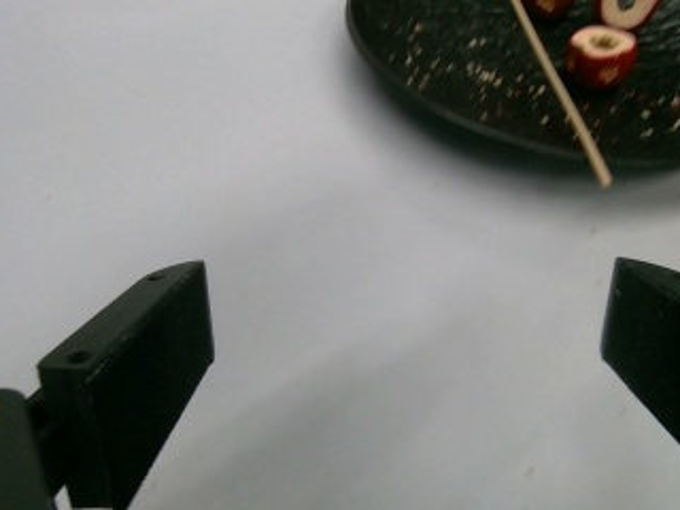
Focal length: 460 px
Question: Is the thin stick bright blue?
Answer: No, it's light tan.

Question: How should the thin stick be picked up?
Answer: Grip it gently near the middle.

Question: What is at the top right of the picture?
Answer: It is a dark round plate with red pieces and a thin stick on it.

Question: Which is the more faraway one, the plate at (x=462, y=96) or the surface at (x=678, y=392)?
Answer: The plate at (x=462, y=96)

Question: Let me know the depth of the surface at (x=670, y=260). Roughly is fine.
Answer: 162 mm

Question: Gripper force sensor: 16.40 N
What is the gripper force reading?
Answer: The gripper force sensor reads 16.40 N.

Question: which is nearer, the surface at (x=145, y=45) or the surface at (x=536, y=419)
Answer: The surface at (x=536, y=419)

